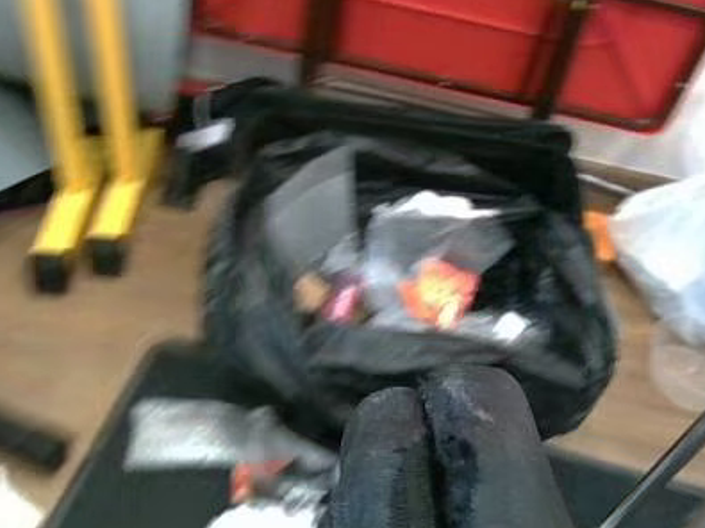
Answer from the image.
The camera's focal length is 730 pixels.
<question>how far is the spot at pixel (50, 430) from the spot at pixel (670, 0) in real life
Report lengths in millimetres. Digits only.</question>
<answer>1088</answer>
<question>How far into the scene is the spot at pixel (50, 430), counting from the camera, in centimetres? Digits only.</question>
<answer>91.1</answer>
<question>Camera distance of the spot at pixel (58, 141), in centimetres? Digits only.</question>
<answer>111.4</answer>
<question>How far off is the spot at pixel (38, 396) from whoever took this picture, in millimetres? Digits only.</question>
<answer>987</answer>
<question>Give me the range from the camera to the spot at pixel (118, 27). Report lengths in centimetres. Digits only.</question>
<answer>103.9</answer>
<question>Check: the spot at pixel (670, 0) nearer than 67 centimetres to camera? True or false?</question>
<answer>false</answer>
